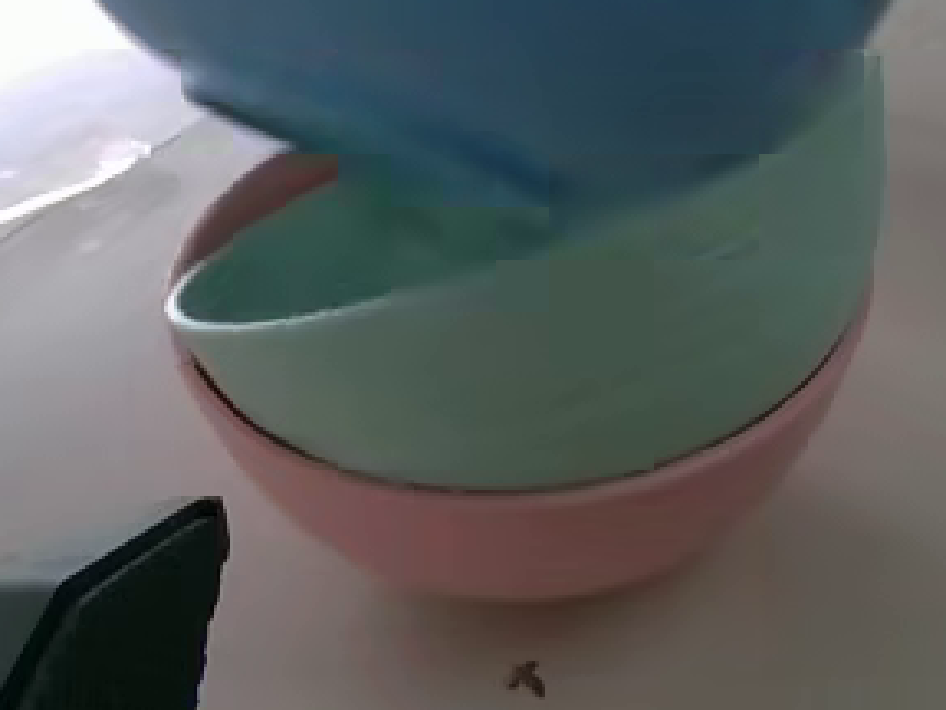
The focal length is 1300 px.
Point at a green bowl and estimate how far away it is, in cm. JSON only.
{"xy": [435, 350], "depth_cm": 17.6}
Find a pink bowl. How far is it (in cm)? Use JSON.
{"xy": [602, 534], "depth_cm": 19.7}
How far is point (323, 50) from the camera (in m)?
0.148
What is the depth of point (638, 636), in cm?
23.6
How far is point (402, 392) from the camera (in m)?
0.181
